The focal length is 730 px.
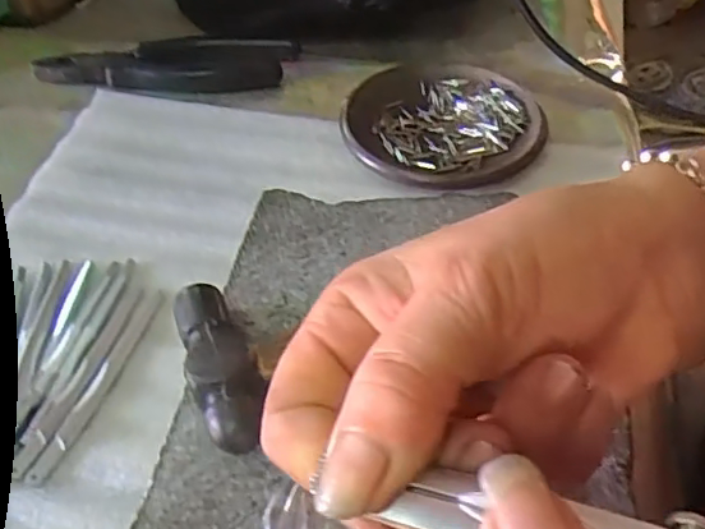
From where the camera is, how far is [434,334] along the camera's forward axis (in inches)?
6.09

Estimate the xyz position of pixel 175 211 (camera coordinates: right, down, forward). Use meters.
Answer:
(-0.096, -0.029, 0.398)

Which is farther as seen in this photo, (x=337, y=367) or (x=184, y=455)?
(x=184, y=455)

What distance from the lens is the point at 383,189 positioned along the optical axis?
1.287ft

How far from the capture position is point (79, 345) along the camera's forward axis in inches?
13.09

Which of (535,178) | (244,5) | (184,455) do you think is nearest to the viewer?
(184,455)

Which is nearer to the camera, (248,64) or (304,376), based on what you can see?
(304,376)

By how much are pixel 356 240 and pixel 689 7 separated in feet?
5.093

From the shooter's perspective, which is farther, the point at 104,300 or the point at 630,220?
the point at 104,300

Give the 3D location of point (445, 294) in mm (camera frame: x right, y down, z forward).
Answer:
(20, 7, 160)

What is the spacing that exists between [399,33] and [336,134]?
13.7 cm

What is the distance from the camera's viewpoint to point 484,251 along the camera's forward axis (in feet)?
0.551

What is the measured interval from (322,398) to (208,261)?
0.205 meters

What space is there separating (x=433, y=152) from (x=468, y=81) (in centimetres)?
6.8

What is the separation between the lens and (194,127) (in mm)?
443

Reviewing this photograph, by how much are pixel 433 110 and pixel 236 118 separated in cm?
12.0

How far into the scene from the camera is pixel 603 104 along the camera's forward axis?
1.506 ft

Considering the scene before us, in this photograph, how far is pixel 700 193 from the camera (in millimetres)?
205

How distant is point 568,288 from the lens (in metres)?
0.168

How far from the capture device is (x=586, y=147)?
0.420 m

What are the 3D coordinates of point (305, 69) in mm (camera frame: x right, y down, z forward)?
(-31, -128, 482)

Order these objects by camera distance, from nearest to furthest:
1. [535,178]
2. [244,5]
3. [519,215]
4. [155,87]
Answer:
[519,215]
[535,178]
[155,87]
[244,5]

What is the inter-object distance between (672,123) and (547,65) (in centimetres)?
89.0
